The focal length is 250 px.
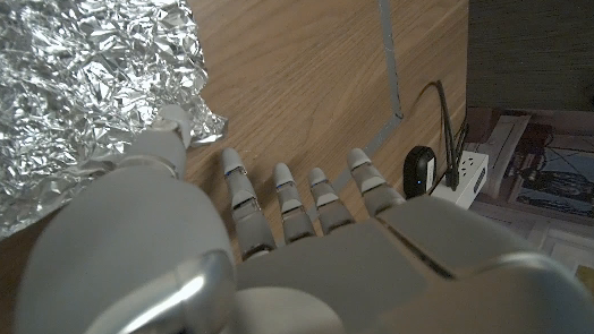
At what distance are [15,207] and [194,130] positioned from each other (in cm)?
10.5

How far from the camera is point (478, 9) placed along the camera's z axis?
5.061ft

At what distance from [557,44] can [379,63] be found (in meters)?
1.630

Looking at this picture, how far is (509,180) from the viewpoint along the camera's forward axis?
58.8 cm

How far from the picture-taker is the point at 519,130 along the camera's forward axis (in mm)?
638

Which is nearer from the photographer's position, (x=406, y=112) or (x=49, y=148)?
(x=49, y=148)

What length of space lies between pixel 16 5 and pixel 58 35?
1.8 centimetres

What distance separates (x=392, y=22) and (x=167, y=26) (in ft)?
0.895

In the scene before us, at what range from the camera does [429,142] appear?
1.570 feet

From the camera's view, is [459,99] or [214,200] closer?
[214,200]

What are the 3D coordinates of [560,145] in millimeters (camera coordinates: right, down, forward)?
(530, -39, 581)

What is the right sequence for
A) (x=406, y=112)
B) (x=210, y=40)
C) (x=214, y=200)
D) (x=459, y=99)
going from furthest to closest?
(x=459, y=99)
(x=406, y=112)
(x=214, y=200)
(x=210, y=40)

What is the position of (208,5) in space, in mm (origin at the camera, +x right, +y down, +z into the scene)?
(-64, -106, 177)

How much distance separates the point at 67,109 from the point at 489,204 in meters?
0.698

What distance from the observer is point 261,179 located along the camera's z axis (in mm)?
241

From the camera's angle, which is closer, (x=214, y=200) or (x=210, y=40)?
(x=210, y=40)

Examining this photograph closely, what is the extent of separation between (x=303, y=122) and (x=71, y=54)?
0.614 ft

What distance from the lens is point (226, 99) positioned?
7.88 inches

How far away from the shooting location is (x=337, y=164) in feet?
1.034

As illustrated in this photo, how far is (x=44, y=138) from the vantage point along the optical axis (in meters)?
0.126

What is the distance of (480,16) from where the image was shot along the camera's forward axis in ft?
5.103

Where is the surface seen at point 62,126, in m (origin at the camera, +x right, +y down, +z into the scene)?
(-0.134, -0.022, 0.130)

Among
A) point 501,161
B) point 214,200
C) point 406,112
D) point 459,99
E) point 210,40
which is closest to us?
point 210,40
